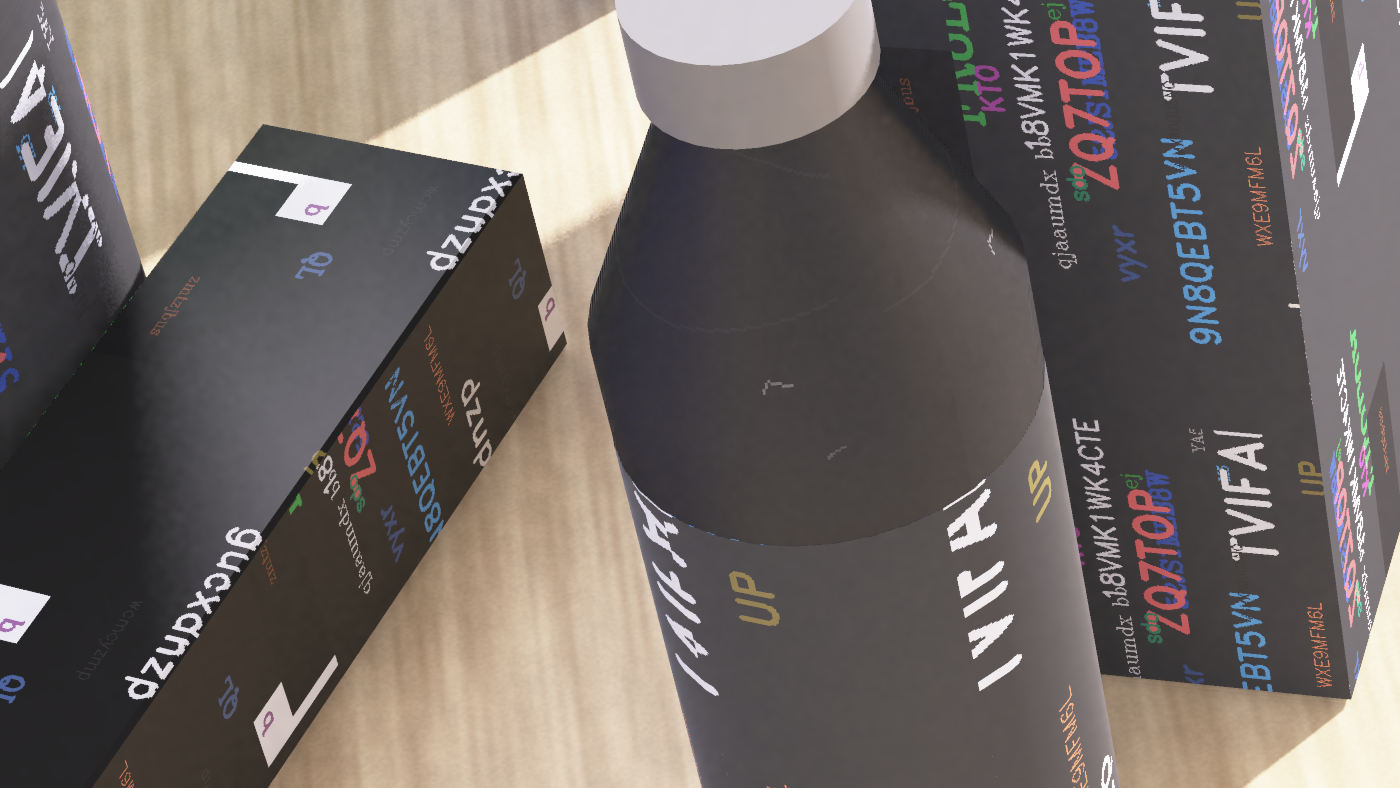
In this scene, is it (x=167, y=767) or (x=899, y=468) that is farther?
(x=167, y=767)

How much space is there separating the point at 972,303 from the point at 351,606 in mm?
172

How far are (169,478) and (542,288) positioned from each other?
79mm

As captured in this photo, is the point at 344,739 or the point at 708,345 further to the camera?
the point at 344,739

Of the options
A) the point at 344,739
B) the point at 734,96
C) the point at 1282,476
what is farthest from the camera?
the point at 344,739

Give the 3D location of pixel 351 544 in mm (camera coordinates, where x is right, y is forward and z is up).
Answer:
(-52, 785, -22)

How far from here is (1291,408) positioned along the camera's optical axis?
28.11 inches

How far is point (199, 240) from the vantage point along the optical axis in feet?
2.664

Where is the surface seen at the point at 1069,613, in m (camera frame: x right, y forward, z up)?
(0.048, 0.686, -0.028)

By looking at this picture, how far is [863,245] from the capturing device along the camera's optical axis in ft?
2.083

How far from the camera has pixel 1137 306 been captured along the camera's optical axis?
70.9 cm

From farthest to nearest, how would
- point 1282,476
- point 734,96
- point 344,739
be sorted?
point 344,739, point 1282,476, point 734,96

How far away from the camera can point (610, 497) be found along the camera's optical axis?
0.809m

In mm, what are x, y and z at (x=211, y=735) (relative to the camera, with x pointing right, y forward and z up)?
(-70, 758, -49)

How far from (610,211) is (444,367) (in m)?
0.068

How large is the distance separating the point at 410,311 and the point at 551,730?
0.067 m

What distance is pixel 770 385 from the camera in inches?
25.15

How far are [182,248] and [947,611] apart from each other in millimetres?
191

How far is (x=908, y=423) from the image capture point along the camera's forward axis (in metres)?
0.642

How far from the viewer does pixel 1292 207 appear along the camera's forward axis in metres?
0.691

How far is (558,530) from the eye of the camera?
2.645 ft

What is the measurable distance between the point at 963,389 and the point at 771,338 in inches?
1.00

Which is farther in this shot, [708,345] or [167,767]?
[167,767]
